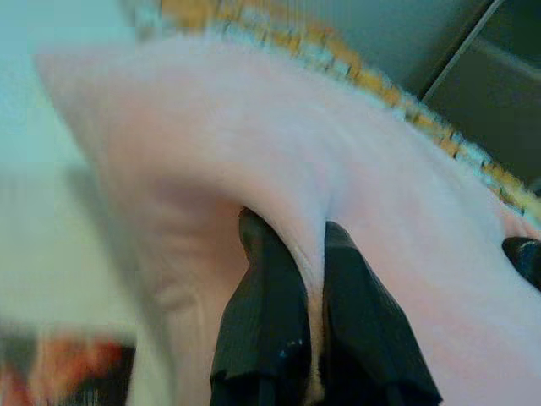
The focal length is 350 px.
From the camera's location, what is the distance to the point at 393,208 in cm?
16.0

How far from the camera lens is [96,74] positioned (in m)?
0.198

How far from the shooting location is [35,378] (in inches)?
6.77

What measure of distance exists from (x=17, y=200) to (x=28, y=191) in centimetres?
1.2

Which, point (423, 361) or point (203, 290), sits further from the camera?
point (203, 290)

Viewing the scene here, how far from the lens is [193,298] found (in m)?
0.128

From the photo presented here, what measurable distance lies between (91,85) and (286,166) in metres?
0.154

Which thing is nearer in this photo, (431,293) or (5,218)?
(431,293)

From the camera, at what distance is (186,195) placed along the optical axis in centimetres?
11.3

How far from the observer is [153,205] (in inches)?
5.02

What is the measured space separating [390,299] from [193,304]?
83mm

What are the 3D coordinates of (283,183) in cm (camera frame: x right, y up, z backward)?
(0.3, 0.5, -8.7)

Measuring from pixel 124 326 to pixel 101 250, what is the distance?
0.212 ft

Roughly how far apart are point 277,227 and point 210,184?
0.111ft

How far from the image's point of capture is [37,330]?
0.192 metres

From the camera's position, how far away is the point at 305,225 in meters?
0.074

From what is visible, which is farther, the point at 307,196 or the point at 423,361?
the point at 307,196

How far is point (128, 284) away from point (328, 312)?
0.689 ft

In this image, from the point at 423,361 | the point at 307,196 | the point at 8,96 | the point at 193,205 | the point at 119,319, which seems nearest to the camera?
the point at 423,361

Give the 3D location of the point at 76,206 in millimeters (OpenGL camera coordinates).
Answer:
(-155, -2, -270)

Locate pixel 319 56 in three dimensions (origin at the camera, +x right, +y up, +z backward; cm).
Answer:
(11.2, 35.7, -82.8)

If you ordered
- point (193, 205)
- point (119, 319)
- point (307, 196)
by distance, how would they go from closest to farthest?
point (307, 196)
point (193, 205)
point (119, 319)

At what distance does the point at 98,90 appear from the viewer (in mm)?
187
